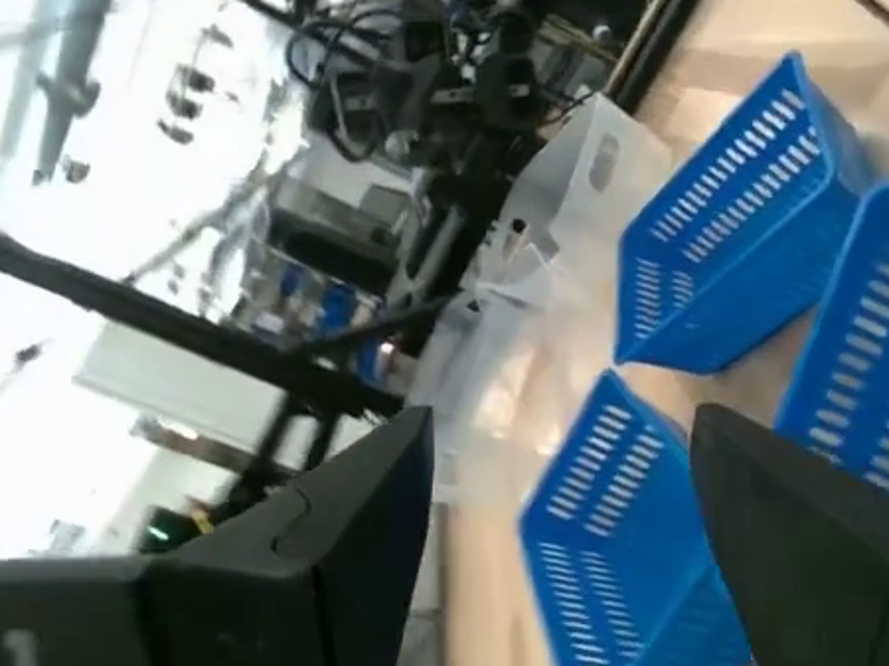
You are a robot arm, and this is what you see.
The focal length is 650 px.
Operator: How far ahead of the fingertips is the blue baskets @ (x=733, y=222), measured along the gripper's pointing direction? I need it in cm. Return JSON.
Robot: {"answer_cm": 29.7}
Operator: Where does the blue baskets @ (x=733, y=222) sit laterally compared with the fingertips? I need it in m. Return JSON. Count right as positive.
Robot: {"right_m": 0.130}
